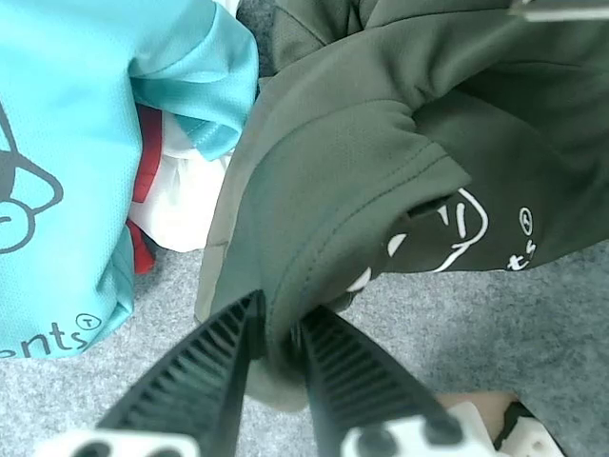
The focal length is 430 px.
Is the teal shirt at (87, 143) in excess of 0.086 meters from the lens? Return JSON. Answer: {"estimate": true}
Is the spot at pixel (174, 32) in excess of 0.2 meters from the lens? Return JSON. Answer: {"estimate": false}
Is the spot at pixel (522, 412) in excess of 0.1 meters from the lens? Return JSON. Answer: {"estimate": true}
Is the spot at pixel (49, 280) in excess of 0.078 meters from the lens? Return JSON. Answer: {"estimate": true}
